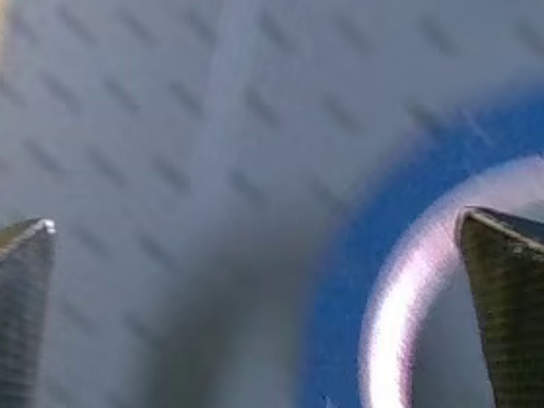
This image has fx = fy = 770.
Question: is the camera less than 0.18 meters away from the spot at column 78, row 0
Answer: no

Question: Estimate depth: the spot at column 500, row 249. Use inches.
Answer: 3.8 inches

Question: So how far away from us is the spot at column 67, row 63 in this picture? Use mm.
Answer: 271 millimeters

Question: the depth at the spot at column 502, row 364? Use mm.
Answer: 96 millimeters

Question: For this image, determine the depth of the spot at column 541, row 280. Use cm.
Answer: 8.4 centimeters

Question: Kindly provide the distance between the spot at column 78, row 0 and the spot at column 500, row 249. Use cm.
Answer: 22.0 centimeters

